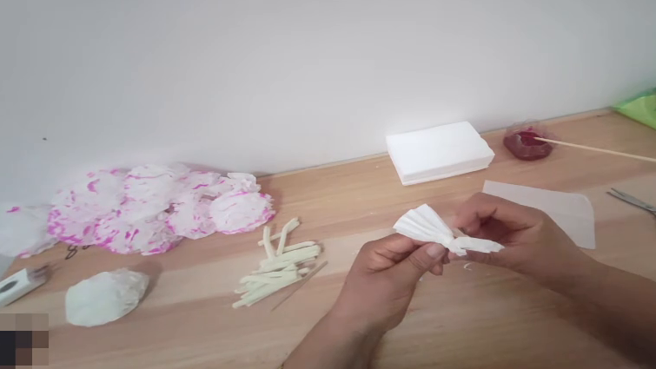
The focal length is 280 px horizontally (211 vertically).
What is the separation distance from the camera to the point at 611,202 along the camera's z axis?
301 millimetres

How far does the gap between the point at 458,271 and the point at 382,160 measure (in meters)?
0.235

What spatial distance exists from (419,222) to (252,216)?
25.6 cm

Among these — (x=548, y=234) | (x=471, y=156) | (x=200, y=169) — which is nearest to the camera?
(x=548, y=234)

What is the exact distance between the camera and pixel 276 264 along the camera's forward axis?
388 mm

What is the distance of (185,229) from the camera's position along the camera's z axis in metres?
0.447

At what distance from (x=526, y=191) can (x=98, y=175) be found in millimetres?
589

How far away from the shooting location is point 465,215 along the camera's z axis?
0.730ft

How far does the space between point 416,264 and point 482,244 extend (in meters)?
0.065

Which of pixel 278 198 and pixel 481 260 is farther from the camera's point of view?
pixel 278 198

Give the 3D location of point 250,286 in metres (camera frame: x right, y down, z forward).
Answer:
(-0.090, 0.163, 0.384)

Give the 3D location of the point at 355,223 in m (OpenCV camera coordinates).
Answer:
(0.042, 0.071, 0.397)

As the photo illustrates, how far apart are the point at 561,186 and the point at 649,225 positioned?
0.330ft

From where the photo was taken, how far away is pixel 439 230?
235 millimetres

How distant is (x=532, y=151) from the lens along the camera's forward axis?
1.146 feet

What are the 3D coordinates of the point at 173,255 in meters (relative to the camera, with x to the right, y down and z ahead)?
(-0.219, 0.132, 0.470)

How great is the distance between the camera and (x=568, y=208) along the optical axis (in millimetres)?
314

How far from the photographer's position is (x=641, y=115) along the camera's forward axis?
330 millimetres

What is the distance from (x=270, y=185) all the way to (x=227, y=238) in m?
0.121

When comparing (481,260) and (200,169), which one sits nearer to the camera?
(481,260)

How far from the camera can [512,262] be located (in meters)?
0.209

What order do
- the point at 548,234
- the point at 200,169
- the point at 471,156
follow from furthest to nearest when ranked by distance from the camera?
the point at 200,169
the point at 471,156
the point at 548,234
